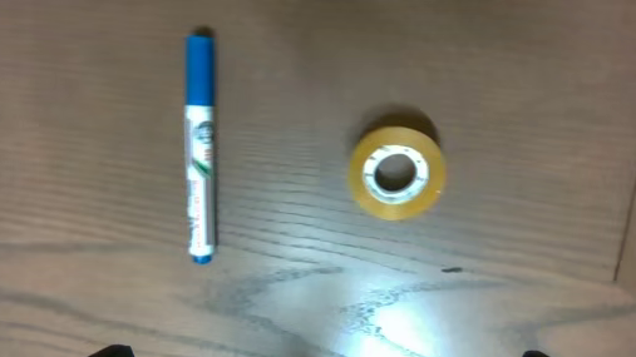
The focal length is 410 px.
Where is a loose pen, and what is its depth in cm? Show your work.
Position in the image: (200, 148)
Edge pixels: (198, 33), (201, 263)
Span in the image = √((201 - 198)² + (263 - 33)²) = 230 px
Real span ≈ 14.0 cm
Depth = focal length × real span / span in the image = 410 × 14.0 / 230 = 25.0 cm
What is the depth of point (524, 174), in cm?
24.8
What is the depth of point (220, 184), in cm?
26.9
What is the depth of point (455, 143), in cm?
24.7
